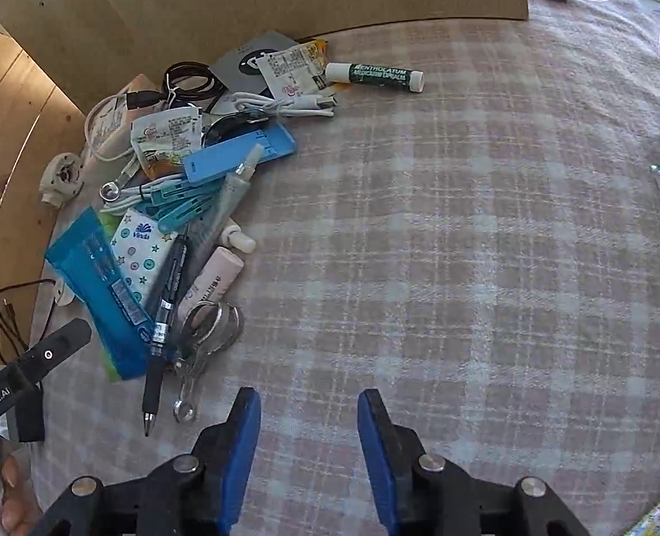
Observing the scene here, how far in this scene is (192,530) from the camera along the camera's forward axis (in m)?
0.055

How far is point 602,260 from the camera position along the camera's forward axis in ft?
0.485

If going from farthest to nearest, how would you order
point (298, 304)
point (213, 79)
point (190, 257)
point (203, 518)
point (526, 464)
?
point (213, 79)
point (190, 257)
point (298, 304)
point (526, 464)
point (203, 518)

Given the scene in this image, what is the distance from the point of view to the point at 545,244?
16.3 cm

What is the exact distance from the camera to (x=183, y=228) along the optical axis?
0.755ft

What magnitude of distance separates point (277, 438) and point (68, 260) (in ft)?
0.623

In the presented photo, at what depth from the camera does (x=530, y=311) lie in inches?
6.13

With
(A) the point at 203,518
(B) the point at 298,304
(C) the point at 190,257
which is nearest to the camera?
(A) the point at 203,518

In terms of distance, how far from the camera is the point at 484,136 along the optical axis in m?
0.193

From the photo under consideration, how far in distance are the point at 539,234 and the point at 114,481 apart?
34.9 centimetres

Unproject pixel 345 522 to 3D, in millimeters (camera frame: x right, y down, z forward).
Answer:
(10, 134, 150)

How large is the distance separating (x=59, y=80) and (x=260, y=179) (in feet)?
1.227

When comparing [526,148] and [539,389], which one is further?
[526,148]

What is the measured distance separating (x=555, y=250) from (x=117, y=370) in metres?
0.304

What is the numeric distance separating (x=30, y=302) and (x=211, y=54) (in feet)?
1.199

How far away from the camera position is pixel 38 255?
33.6 centimetres

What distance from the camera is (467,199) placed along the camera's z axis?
0.185 meters

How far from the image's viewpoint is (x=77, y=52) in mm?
280

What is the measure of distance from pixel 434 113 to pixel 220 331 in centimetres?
19.4

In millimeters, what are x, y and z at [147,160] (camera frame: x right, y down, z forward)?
(-137, -86, 233)

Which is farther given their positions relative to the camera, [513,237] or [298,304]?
[298,304]

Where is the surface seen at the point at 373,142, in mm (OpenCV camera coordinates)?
(29, -82, 217)

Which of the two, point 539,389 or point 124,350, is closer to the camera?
point 539,389
